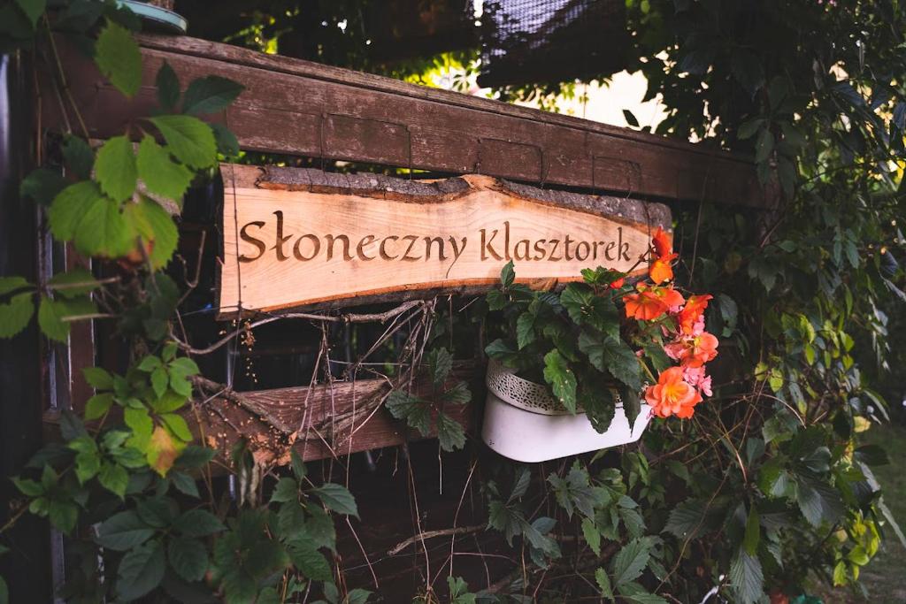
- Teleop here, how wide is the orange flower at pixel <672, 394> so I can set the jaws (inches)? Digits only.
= 3.6
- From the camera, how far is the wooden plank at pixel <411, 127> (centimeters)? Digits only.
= 205.7
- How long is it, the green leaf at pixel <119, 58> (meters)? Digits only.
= 0.109
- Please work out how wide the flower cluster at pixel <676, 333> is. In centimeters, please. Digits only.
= 16.6
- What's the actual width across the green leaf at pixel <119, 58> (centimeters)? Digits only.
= 6.2
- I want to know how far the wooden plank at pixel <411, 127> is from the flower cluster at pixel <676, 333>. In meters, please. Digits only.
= 0.659
